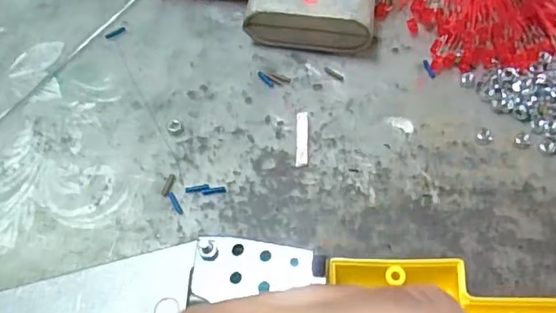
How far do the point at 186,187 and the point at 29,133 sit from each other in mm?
80

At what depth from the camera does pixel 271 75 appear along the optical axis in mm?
268

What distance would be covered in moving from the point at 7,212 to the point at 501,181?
0.717ft

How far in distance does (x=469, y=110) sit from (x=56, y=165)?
196 millimetres

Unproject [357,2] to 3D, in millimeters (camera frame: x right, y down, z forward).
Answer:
(38, -74, 254)

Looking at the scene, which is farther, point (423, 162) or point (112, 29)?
point (112, 29)

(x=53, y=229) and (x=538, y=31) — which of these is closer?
(x=53, y=229)

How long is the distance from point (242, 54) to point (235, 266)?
0.402 ft

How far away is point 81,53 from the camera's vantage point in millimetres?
275

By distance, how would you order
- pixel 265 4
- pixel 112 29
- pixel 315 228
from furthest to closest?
1. pixel 112 29
2. pixel 265 4
3. pixel 315 228

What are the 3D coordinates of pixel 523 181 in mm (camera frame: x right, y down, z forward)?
(112, 12, 241)

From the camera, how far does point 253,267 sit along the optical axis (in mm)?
193

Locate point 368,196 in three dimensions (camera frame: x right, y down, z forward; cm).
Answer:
(4.0, 1.8, 23.7)

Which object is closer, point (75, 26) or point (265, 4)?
point (265, 4)

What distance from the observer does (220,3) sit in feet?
0.96

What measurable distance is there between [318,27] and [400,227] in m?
0.10

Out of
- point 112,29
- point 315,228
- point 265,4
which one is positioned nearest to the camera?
point 315,228

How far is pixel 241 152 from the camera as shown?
0.813ft

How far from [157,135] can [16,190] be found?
0.213 ft

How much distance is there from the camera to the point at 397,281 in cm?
19.2

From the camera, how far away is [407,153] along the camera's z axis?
248 mm

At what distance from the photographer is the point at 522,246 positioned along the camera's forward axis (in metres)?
0.23

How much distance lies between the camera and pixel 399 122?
10.09 inches
